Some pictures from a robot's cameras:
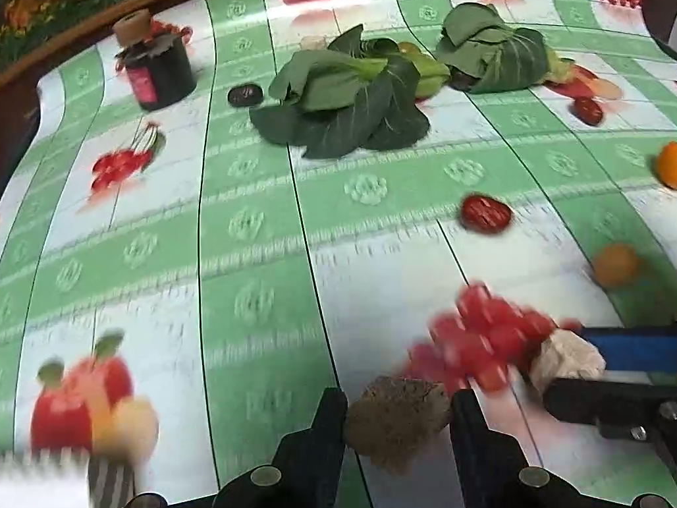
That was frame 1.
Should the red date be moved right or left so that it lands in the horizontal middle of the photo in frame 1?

left

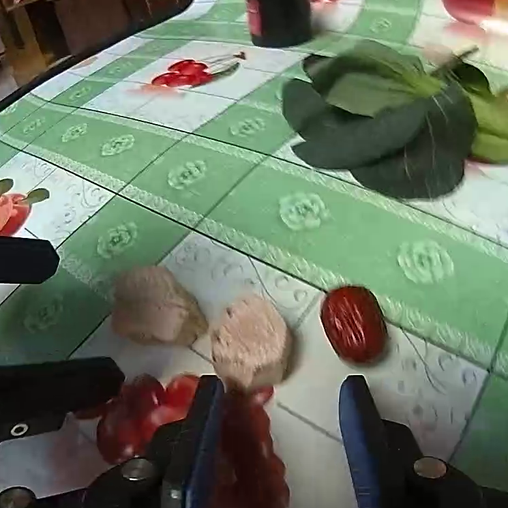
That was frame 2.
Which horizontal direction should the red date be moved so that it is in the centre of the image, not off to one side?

left

